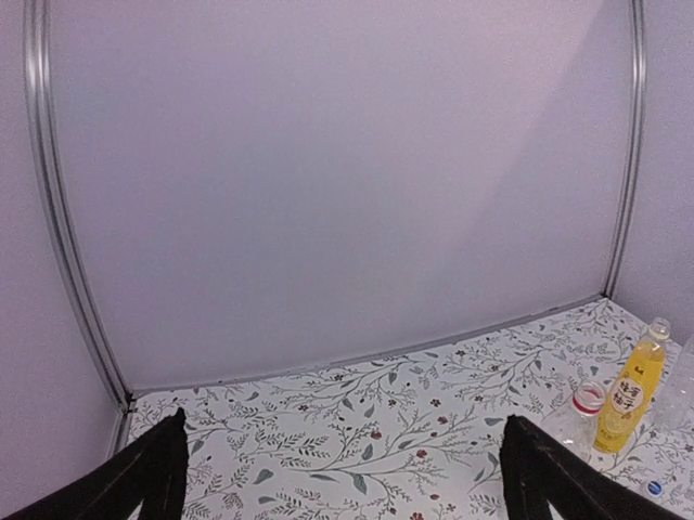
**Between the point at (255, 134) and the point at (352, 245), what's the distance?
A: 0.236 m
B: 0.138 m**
A

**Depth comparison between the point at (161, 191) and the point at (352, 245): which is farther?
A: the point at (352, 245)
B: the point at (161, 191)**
A

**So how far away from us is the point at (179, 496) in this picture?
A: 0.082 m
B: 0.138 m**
A

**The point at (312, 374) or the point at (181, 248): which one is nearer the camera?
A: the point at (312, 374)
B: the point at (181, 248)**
B

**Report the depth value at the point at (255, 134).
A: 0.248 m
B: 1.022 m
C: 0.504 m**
C

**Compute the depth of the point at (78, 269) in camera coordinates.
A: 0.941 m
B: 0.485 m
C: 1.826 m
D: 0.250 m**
B

